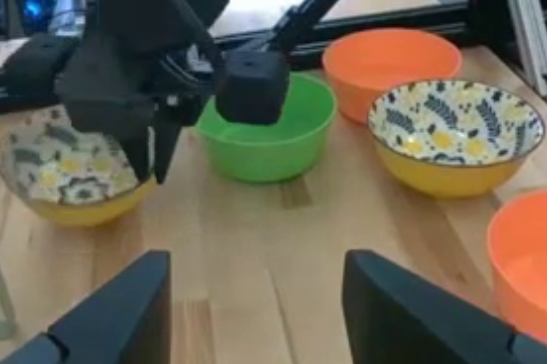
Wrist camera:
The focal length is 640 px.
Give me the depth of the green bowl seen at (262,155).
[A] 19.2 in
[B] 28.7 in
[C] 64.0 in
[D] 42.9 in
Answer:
[A]
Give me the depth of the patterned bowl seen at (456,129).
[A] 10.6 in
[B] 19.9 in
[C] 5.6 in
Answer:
[B]
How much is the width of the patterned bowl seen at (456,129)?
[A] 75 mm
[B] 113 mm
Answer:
[B]
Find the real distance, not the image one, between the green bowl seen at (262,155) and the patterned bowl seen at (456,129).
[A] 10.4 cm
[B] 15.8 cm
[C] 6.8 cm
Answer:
[B]
